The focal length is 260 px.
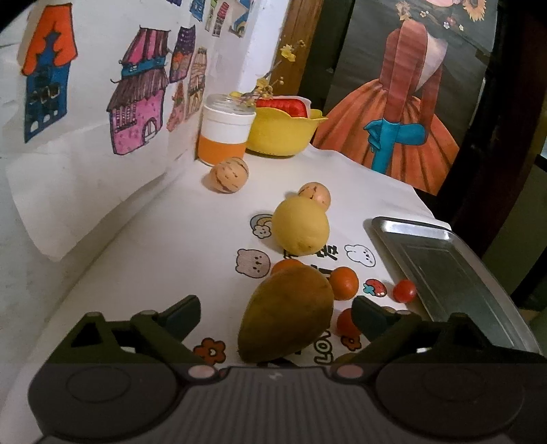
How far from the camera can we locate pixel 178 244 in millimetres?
226

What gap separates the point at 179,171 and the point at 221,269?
19.1 cm

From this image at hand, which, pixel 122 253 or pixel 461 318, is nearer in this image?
pixel 461 318

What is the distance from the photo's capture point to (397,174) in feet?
2.925

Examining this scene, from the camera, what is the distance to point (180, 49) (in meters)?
0.186

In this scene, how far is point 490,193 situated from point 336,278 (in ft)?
3.195

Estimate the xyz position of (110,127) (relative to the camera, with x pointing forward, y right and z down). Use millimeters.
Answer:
(150, -127, -84)

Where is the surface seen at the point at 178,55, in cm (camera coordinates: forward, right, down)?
(19.0, -9.7, -18.0)

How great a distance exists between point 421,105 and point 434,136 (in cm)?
14.1

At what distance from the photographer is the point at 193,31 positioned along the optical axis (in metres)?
0.194

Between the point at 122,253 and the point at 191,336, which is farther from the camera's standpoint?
the point at 122,253

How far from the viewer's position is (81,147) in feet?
0.416

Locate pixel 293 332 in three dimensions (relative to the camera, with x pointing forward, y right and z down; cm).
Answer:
(14.1, 1.0, 5.6)

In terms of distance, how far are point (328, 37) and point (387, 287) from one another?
787 millimetres

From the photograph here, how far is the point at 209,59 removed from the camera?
0.297m

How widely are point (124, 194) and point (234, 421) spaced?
20.8 cm

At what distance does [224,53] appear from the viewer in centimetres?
34.9

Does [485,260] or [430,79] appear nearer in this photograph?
[430,79]

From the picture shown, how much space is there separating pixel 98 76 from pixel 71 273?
145 mm

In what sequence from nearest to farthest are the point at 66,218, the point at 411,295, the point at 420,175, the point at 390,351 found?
1. the point at 390,351
2. the point at 66,218
3. the point at 411,295
4. the point at 420,175

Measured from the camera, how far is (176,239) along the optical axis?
230 millimetres

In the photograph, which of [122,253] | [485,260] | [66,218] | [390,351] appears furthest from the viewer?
[485,260]

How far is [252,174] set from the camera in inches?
15.60
